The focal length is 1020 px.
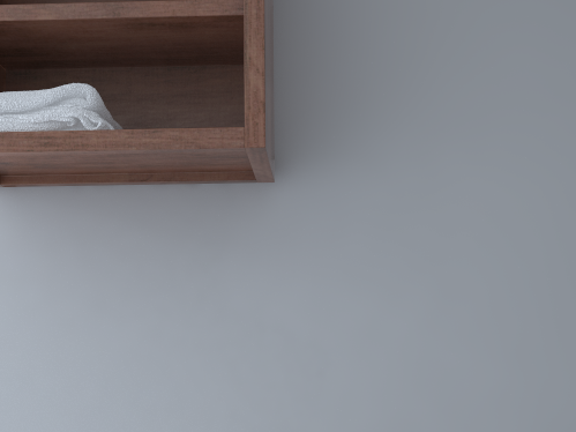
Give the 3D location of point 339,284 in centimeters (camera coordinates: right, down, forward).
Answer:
(11, 15, 223)

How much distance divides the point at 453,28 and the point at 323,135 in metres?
0.38

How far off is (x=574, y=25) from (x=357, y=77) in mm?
498

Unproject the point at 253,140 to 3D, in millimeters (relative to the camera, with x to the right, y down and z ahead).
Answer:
(-65, -142, 1925)

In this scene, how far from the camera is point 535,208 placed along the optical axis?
7.37 feet

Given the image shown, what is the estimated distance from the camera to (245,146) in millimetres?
1924

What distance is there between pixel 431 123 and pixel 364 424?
26.7 inches

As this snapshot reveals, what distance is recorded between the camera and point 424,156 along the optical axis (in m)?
2.27

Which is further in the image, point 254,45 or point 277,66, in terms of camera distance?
point 277,66

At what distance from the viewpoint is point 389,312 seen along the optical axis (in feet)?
7.29

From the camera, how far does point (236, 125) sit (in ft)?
7.48

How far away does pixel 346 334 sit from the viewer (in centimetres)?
222

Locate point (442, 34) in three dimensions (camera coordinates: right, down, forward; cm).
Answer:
(35, -41, 231)

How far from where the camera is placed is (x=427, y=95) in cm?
229

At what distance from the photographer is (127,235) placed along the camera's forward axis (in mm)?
2269

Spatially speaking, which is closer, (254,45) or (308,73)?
(254,45)

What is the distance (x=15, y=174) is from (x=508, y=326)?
1127mm

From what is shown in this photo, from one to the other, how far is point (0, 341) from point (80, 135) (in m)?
0.58

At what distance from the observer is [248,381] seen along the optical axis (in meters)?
2.21

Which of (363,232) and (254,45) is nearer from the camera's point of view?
(254,45)

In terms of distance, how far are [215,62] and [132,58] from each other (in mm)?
184
